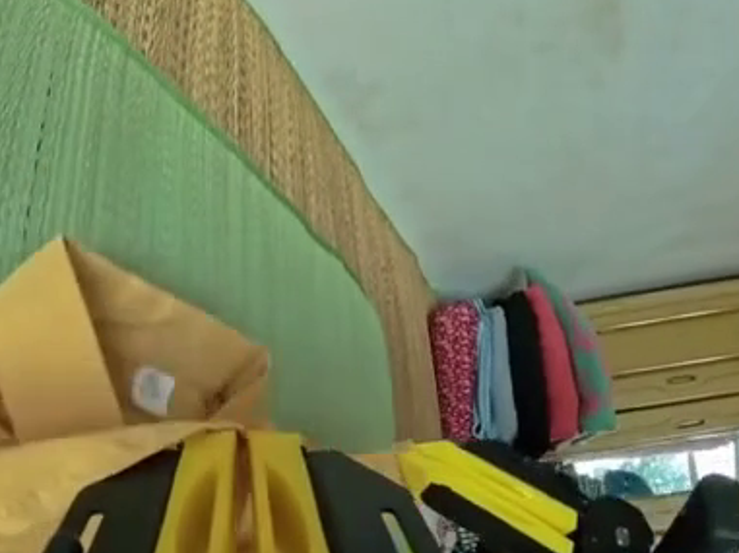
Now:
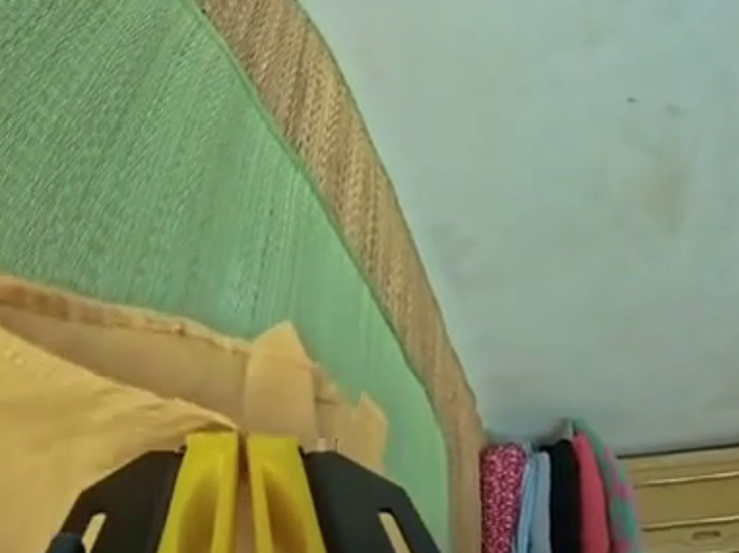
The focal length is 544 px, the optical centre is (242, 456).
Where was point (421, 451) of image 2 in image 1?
[344, 329]
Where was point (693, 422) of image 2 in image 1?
[655, 260]
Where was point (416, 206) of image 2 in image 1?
[302, 52]
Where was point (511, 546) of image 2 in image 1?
[472, 412]
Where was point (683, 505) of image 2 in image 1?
[653, 349]
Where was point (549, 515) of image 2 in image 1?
[510, 374]
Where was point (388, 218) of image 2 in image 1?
[265, 69]
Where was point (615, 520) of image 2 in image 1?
[582, 374]
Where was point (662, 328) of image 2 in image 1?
[612, 162]
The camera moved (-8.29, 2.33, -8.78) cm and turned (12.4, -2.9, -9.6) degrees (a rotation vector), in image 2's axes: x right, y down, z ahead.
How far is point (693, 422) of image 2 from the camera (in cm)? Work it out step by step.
Match in image 1: (655, 260)
Lens distortion: too large to triangulate
Depth by eye ≈ 120.6 cm
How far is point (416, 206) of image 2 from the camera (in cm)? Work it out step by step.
Match in image 1: (302, 52)
Lens distortion: too large to triangulate
Depth by eye ≈ 76.2 cm
